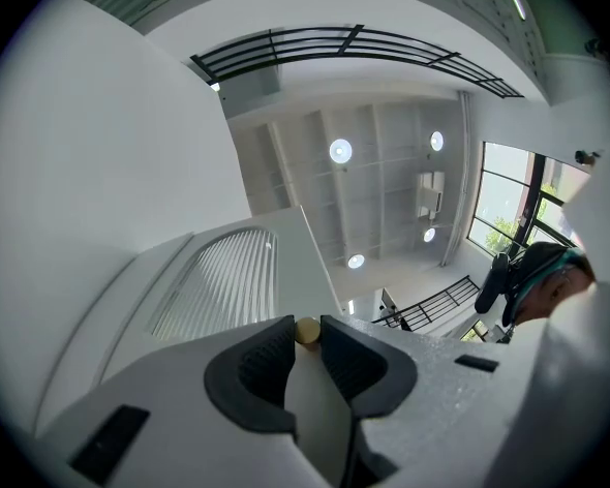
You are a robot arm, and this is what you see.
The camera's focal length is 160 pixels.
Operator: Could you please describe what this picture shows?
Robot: A wide-angle view looks up from a gripper with black fingers into a white, high-ceilinged room with railings, windows and part of a person's head at the right.
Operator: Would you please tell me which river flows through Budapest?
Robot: The Danube flows through Budapest.
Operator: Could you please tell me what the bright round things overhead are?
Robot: They are ceiling lights.
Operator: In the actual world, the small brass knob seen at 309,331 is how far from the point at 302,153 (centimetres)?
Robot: My estimate is 466 cm.
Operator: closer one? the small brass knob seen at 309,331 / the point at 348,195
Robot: Going with the small brass knob seen at 309,331.
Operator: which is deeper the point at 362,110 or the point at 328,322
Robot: The more distant is the point at 362,110.
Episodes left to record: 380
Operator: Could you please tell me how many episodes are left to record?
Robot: 380 episodes
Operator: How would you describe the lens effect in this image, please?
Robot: Strong fisheye distortion with dark corners
